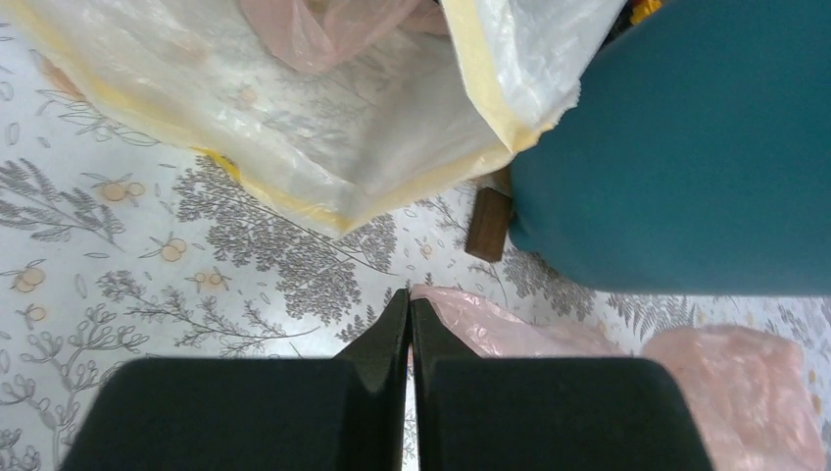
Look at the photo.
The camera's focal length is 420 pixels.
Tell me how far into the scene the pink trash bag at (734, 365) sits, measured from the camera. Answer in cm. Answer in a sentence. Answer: From where the picture was taken, the pink trash bag at (734, 365) is about 28.9 centimeters away.
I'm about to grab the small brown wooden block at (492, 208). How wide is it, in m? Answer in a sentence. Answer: The small brown wooden block at (492, 208) is approximately 0.032 meters in width.
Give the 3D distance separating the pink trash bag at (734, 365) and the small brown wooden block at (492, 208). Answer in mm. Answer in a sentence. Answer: A straight line from the pink trash bag at (734, 365) to the small brown wooden block at (492, 208) would be 207 millimeters long.
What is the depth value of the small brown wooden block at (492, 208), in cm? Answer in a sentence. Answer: Measured from the camera, the small brown wooden block at (492, 208) is 36.5 centimeters away.
